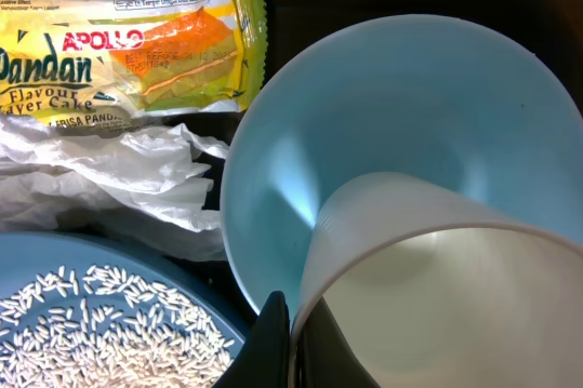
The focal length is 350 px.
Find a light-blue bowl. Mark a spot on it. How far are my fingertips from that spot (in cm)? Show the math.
Where the fingertips would meet: at (286, 320), depth ≈ 9.5 cm
Light-blue bowl: at (416, 96), depth ≈ 13.3 cm
Ahead = object depth − fingertip depth = 13.3 − 9.5 = 3.8 cm
Right of the fingertips ≈ 4.9 cm
Down from the fingertips ≈ -7.1 cm
Total distance = √(ahead² + right² + down²) = √(3.8² + 4.9² + (-7.1)²) = 9.4 cm
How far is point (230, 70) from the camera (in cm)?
14.5
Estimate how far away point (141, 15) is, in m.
0.14
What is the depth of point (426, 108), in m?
0.14
